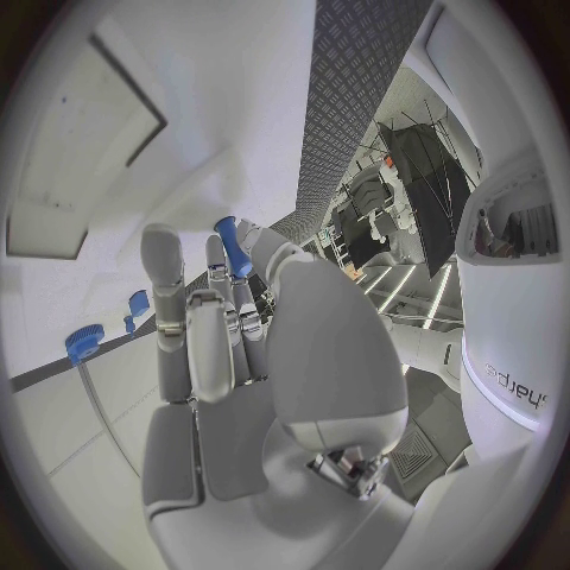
Query: what is distance of the spot at pixel (417, 362) to the camera
Use mm. No need to be exact. Tell me briefly.
Result: It's about 310 mm away.
